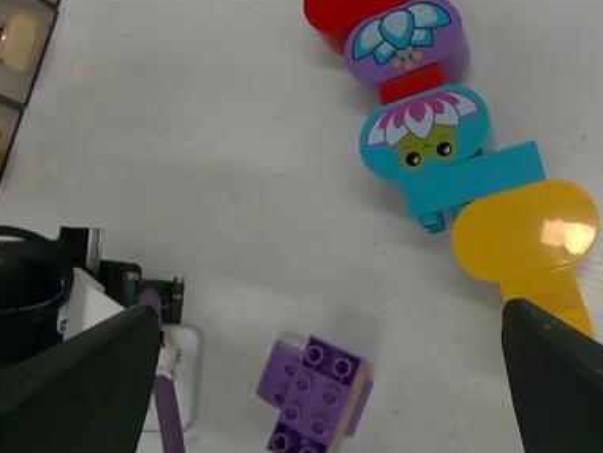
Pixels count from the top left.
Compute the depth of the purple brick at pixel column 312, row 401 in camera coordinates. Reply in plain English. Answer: Maybe 31.4 cm.
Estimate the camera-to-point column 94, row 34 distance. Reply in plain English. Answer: It's 46.7 cm away.
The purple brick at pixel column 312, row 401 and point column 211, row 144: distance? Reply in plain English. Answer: About 18.1 cm.
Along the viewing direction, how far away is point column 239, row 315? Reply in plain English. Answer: Point column 239, row 315 sits about 38.0 cm away.
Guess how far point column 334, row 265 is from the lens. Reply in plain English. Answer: 36.2 cm or so.
